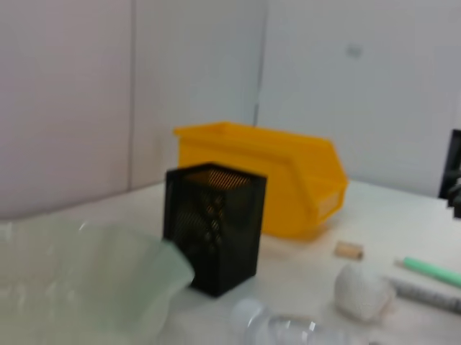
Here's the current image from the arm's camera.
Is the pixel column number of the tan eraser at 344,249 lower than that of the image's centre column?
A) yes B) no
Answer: B)
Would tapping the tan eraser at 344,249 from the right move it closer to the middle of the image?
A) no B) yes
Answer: B)
